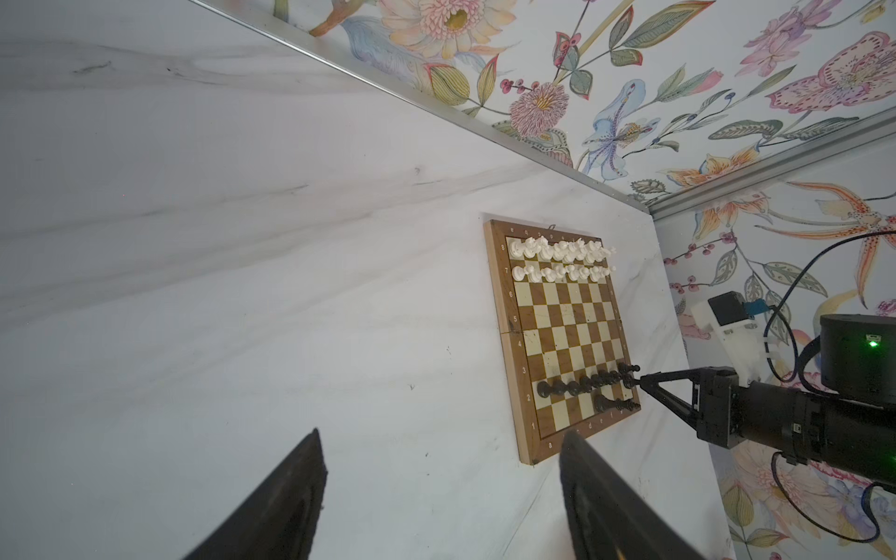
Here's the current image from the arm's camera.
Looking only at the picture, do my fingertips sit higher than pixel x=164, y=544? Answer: Yes.
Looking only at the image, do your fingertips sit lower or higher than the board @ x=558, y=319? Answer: The fingertips are lower in the image.
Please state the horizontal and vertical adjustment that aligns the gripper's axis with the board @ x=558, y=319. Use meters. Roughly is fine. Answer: Move 0.14 m to the right and 0.13 m down.
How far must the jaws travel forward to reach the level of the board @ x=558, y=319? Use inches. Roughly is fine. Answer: 10 in forward.
